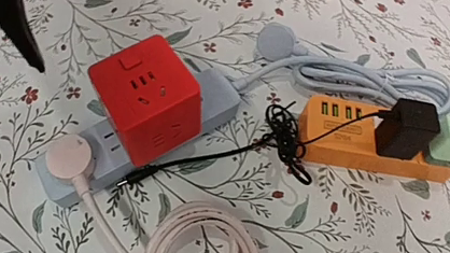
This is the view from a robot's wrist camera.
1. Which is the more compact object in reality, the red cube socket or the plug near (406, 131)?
the plug
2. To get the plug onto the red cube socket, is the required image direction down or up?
up
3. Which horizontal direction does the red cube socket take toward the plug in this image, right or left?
right
